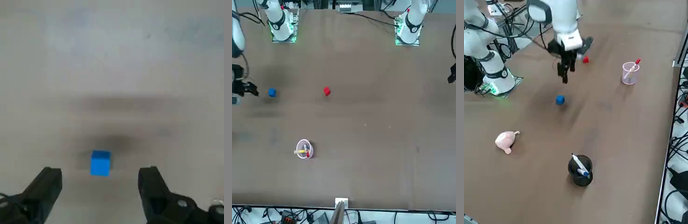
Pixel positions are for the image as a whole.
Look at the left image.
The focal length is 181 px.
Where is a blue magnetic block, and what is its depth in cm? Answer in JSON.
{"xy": [100, 163], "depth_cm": 33.3}
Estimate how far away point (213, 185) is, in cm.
38.4
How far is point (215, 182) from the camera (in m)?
0.382
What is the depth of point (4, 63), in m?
0.328
